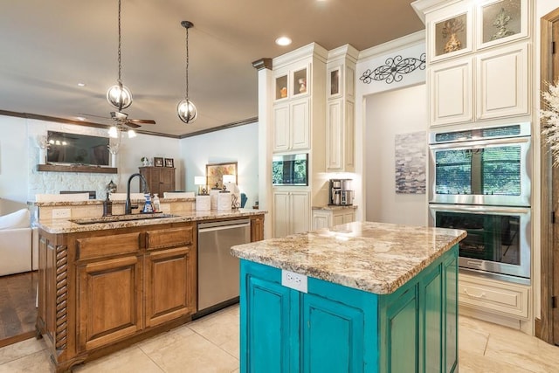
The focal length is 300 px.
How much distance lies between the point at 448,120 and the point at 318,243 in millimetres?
2096

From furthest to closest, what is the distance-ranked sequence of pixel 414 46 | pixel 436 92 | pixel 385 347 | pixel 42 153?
pixel 42 153
pixel 414 46
pixel 436 92
pixel 385 347

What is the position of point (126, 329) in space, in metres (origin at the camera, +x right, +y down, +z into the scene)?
(-1.15, 1.08, 2.29)

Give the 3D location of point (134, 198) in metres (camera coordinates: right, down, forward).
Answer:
(-1.41, 0.12, 2.96)

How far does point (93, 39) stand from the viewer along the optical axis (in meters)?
3.68

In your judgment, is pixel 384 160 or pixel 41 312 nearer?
pixel 41 312

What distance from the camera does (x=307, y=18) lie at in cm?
327

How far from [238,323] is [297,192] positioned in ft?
6.12

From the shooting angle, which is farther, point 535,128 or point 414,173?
point 414,173

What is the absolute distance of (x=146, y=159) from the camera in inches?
356

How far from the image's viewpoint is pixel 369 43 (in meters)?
3.86

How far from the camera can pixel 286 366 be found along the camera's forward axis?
49.5 inches

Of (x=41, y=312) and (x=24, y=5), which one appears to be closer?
(x=41, y=312)

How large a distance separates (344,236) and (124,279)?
1.67 meters

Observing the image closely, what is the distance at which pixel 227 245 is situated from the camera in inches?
118

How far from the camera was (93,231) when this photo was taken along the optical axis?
2080 mm

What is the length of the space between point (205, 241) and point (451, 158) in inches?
95.3

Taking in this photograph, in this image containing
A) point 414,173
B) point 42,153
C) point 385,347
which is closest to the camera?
point 385,347

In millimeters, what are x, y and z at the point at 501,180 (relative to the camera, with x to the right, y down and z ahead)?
(1894, -52, 2586)

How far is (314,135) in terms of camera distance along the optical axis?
13.0 feet

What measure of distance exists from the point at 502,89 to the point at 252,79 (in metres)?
3.58

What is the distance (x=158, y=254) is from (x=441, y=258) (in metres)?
2.04

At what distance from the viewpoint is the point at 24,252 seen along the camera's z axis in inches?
167
